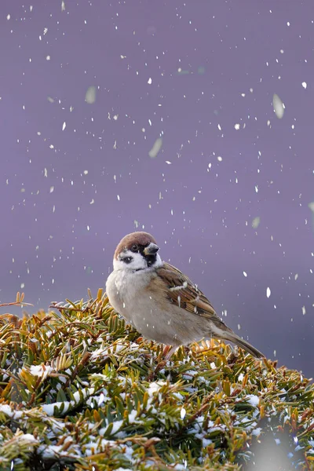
Question: Guess how far the sparrow is from the lens. Report lengths in inches. Return JSON.
Answer: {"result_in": 21.0}

Question: How much is the distance from the sparrow near (162,297) to the spot at pixel (190,335), in inches? Return JSON.
Answer: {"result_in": 1.3}

Question: Depth reading at the spot at pixel (1,347), in inches? Return JSON.
Answer: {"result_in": 14.7}

Question: Is the spot at pixel (67,333) out past 7 inches from the camera? Return JSON.
Answer: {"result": true}

Question: So how far away from us is the spot at pixel (127,245) in this picture, in inches? Return JSON.
Answer: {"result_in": 21.5}

Question: Give me the range from the camera to the spot at pixel (190,335). Report lengths in inches. Return JSON.
Answer: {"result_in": 20.6}

